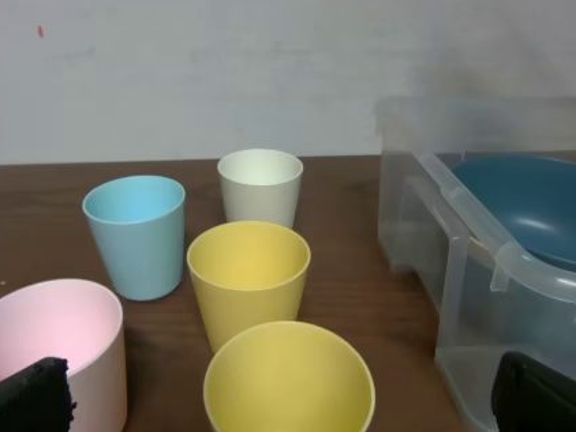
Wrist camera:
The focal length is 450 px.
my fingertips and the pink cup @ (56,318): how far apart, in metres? 0.208 metres
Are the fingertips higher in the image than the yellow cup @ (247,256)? no
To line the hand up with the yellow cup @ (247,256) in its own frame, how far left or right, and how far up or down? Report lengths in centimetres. 1.8 centimetres left / 9.0 centimetres down
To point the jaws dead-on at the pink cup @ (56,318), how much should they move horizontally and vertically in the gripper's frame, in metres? 0.126 metres left / 0.093 metres down
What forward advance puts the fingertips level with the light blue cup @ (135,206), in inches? 10.3 inches
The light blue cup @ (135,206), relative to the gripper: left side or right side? left
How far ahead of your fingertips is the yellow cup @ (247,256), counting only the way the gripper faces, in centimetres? 20.4 centimetres
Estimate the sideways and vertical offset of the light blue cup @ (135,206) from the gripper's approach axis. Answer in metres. 0.113 metres left / 0.077 metres down
